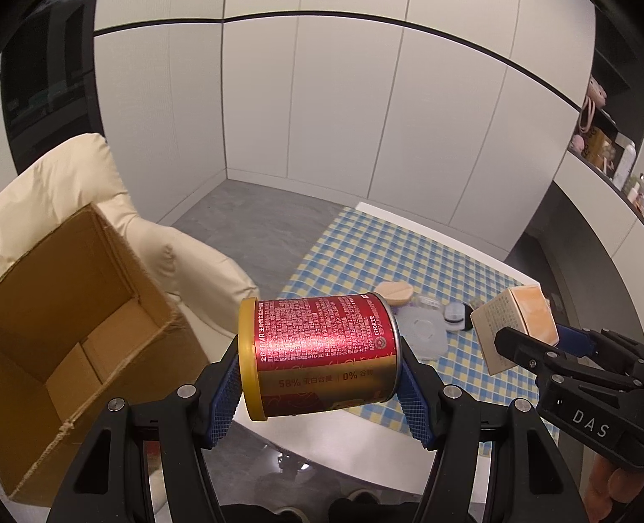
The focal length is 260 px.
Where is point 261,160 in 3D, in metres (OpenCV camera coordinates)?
(-0.352, -0.591, 1.400)

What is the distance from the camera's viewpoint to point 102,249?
11.82 inches

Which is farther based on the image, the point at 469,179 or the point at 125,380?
the point at 469,179

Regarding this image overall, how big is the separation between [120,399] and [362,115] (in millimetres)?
1268

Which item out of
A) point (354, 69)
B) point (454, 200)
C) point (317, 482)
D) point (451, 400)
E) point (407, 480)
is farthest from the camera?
point (454, 200)

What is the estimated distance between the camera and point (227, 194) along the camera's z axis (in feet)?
4.66

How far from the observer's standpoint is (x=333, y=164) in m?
1.29

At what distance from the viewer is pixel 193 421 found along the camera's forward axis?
0.06m

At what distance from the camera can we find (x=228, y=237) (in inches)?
45.99

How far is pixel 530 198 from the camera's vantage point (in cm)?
98.1

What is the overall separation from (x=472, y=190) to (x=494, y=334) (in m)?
1.23

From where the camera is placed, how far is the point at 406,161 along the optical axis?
3.756ft

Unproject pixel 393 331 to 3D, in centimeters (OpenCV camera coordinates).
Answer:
(2.8, 2.7, 9.7)

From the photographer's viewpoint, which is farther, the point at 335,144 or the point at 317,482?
the point at 335,144

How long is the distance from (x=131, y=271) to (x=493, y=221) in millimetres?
1498

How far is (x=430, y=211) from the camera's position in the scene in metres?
1.28

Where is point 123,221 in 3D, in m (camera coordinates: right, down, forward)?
(-0.394, -0.085, 0.397)

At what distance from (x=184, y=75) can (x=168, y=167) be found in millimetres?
467

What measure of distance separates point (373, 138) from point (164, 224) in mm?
1123

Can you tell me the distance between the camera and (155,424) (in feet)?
0.18

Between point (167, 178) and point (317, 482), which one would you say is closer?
point (317, 482)

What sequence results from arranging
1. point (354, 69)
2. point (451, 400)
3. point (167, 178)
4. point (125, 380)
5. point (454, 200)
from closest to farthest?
point (451, 400)
point (125, 380)
point (354, 69)
point (167, 178)
point (454, 200)

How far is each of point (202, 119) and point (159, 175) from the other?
38.6 centimetres
